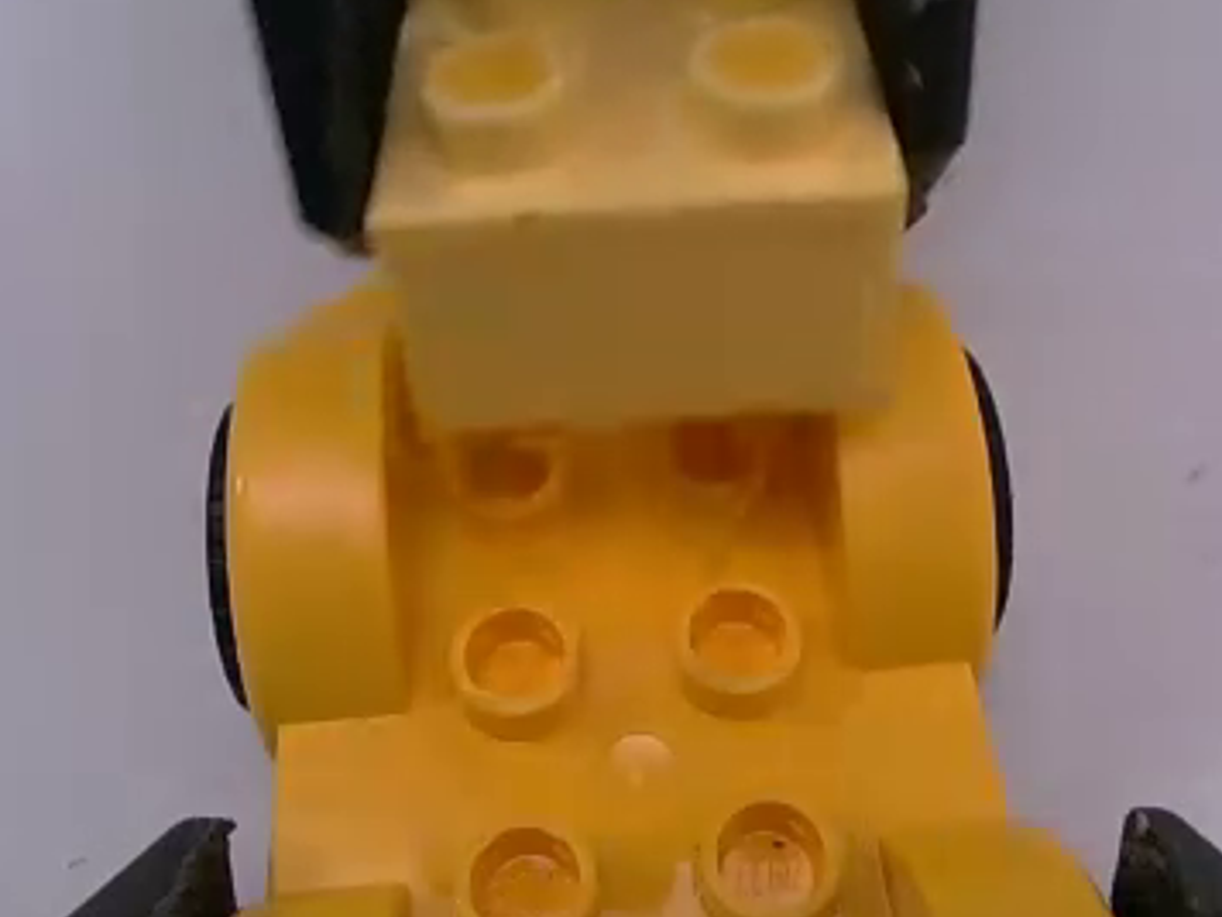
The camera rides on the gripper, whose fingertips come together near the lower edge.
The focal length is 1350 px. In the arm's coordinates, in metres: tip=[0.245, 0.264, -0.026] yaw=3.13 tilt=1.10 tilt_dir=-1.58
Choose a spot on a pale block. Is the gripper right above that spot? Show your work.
Pale block: pixel (650, 269)
Where the gripper would land: (690, 897)
Error right in the picture ≈ -0.002 m
Error up in the picture ≈ 0.028 m
Picture right, in the arm's axes = (cos(yaw), sin(yaw)) = (cos(3.13), sin(3.13)) = (-1.000, 0.012)
Picture up, in the arm's axes = (-sin(yaw), cos(yaw)) = (-0.012, -1.000)
Move = error right * picture right + error up * picture up = -0.002 * (-1.000, 0.012) + 0.028 * (-0.012, -1.000) = (0.002, -0.028) m
New position = tip + move = (0.245, 0.264) + (0.002, -0.028) = (0.247, 0.236) m
Length of the move = sqrt(0.002^2 + (-0.028)^2) = 0.028 m
Lined up (within 0.02 m)? 0.028 >= 0.02, so no
